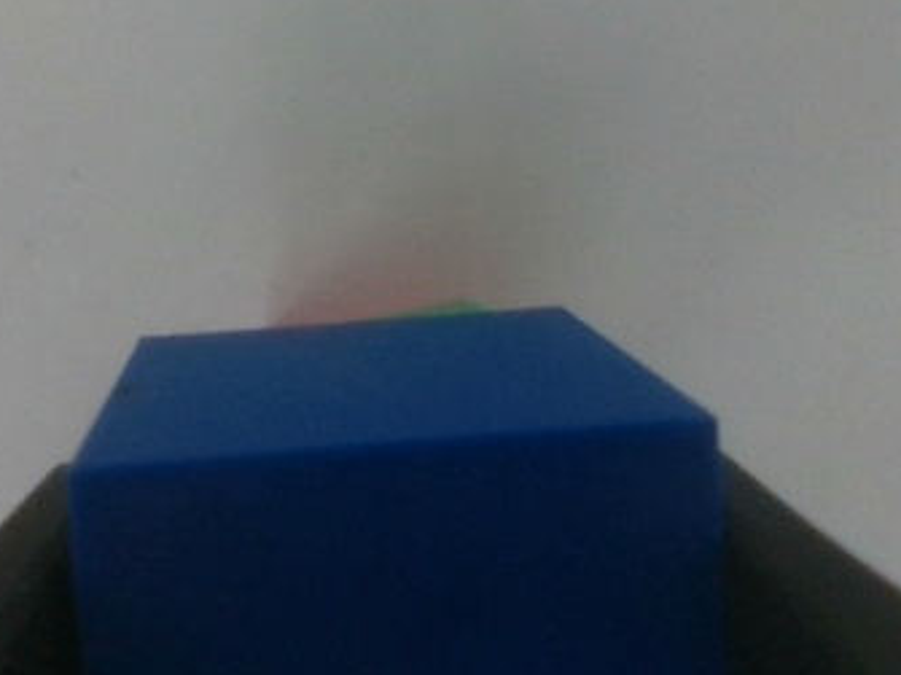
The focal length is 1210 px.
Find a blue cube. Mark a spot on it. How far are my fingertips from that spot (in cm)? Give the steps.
Where the fingertips would meet: pixel (419, 540), depth ≈ 11.9 cm
Blue cube: pixel (396, 506), depth ≈ 10.4 cm
Ahead = object depth - fingertip depth = 10.4 - 11.9 = -1.5 cm
Right of the fingertips ≈ -0.2 cm
Down from the fingertips ≈ -0.6 cm
Total distance = sqrt(ahead^2 + right^2 + down^2) = sqrt((-1.5)^2 + (-0.2)^2 + (-0.6)^2) = 1.6 cm
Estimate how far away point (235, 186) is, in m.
0.276
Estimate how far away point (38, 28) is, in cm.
27.6
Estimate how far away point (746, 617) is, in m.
0.096
